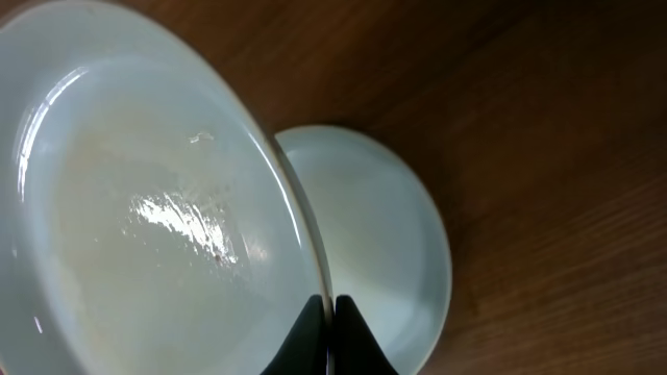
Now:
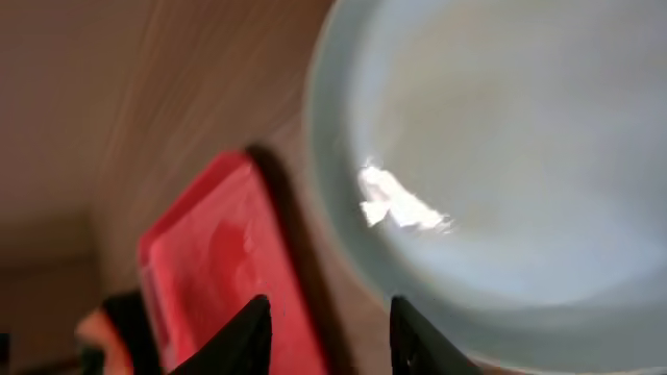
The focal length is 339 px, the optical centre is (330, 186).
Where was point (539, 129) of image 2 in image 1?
[346, 258]
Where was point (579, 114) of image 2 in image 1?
[363, 249]
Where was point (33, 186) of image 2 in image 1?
out of view
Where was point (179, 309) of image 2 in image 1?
out of view
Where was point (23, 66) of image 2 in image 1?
out of view
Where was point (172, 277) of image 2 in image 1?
out of view
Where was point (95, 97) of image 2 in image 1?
out of view
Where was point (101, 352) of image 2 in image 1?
out of view
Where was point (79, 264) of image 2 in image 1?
out of view
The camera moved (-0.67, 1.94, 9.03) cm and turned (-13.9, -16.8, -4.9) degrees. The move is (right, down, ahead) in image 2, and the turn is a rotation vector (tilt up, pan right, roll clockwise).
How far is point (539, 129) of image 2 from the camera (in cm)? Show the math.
Same point in image 1: (346, 258)
Lens distortion: small
With the camera's turn undone = (346, 258) rotated by (13.9, 16.8, 4.9) degrees = (446, 181)
Parallax in x = 446 - 539 = -93 px
Pixels from centre = 446 - 330 = 116 px
Depth = (focal length · move right - pixels from centre · move ahead) / parallax = (339 · (-0.67) - 116 · 9.03) / (-93) = (-227.13 - 1047.48) / (-93) = -1274.61 / (-93) = 13.7 cm
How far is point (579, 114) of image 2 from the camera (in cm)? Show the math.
Same point in image 1: (363, 249)
Lens distortion: small
With the camera's turn undone = (363, 249) rotated by (13.9, 16.8, 4.9) degrees = (466, 174)
Parallax in x = 466 - 579 = -113 px
Pixels from centre = 466 - 330 = 136 px
Depth = (focal length · move right - pixels from centre · move ahead) / parallax = (339 · (-0.67) - 136 · 9.03) / (-113) = (-227.13 - 1228.08) / (-113) = -1455.21 / (-113) = 12.9 cm
